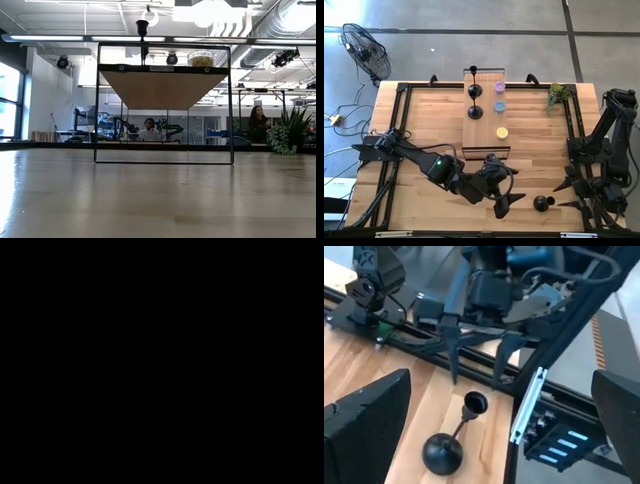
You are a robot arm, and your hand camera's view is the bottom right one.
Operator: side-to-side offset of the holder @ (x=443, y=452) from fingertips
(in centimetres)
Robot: left by 6.5
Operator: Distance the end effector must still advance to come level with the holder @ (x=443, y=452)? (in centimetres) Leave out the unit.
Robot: 25.5
